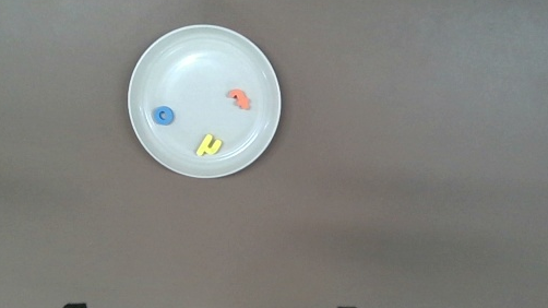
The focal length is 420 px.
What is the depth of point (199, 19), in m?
0.551
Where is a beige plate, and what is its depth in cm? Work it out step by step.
Pixel: (199, 67)
Edge pixels: (128, 102), (281, 102)
Size in the image = 281 - 128 = 153 px
Actual size ≈ 20.0 cm
Depth = focal length × actual size / size in the image = 420 × 20.0 / 153 = 54.9 cm
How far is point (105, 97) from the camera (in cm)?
57.5
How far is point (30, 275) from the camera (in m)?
0.635
